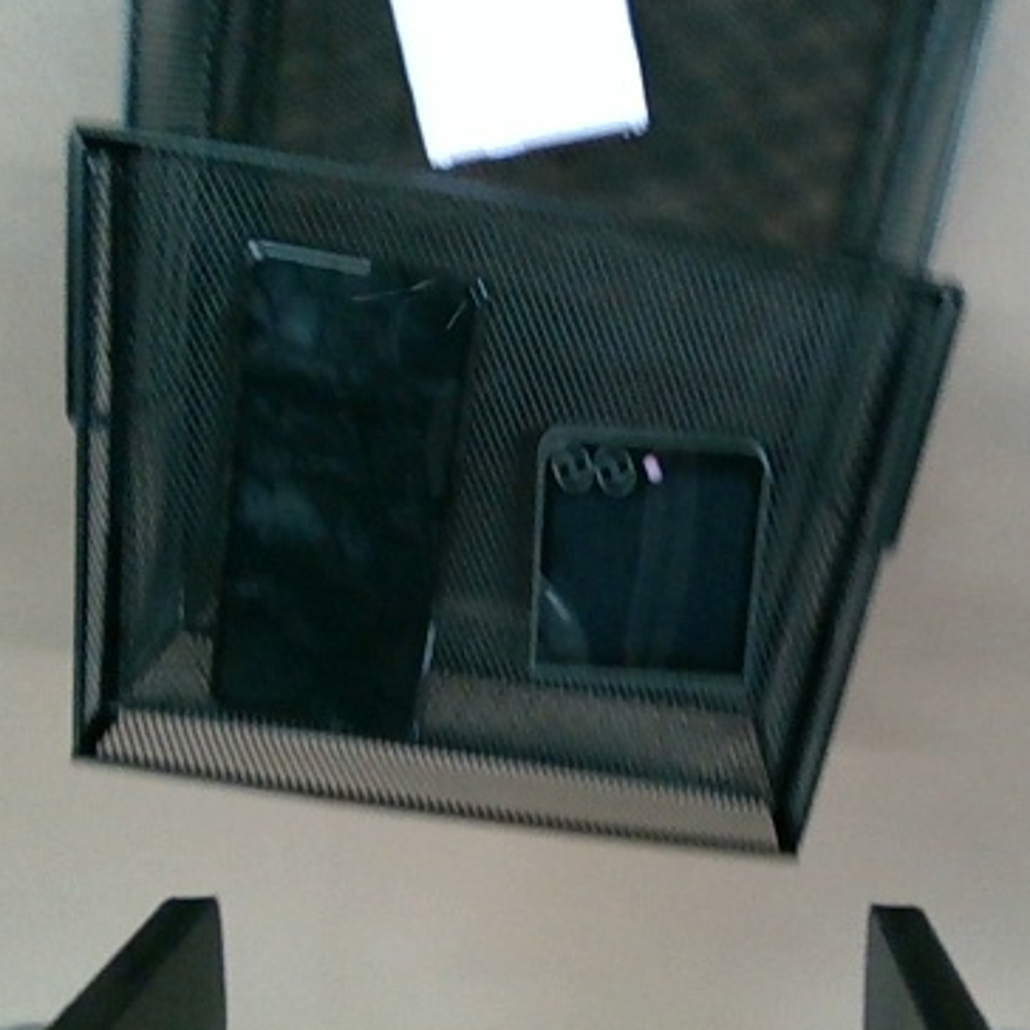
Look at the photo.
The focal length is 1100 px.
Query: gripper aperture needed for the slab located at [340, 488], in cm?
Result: 6.9 cm.
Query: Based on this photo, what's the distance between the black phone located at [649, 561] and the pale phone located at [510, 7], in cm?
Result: 18.2 cm.
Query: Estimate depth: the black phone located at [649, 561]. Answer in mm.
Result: 352 mm.
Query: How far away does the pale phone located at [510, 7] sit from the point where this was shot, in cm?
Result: 34.7 cm.
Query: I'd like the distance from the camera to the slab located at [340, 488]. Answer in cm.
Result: 34.5 cm.
